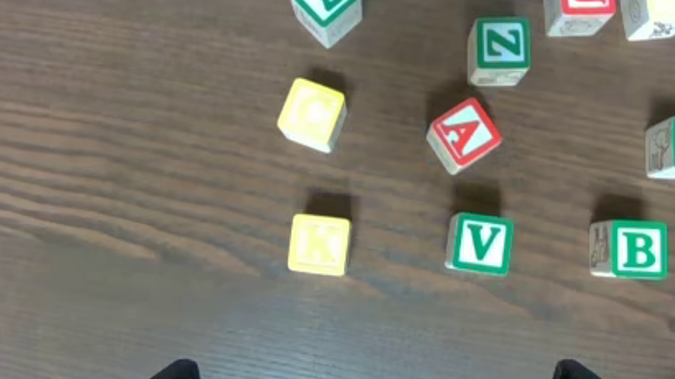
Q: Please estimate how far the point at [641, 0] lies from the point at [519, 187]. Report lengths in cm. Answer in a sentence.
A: The distance from the point at [641, 0] to the point at [519, 187] is 12.6 cm.
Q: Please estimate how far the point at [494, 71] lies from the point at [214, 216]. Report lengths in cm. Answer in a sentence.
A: The distance from the point at [494, 71] to the point at [214, 216] is 18.2 cm.
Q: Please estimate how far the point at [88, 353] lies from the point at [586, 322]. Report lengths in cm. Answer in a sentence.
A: The distance from the point at [88, 353] to the point at [586, 322] is 29.0 cm.
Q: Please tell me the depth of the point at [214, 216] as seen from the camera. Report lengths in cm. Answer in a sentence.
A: The depth of the point at [214, 216] is 32.1 cm.
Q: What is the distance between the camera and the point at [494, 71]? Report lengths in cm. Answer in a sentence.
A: In this image, the depth of the point at [494, 71] is roughly 29.6 cm.
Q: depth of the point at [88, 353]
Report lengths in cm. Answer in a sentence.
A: From the viewpoint of this photo, the point at [88, 353] is 31.6 cm away.
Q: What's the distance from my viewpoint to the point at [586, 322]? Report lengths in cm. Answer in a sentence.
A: Along the camera's viewing axis, the point at [586, 322] is 29.9 cm out.
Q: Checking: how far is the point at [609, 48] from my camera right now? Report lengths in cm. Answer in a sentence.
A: The distance from the camera to the point at [609, 48] is 31.8 cm.
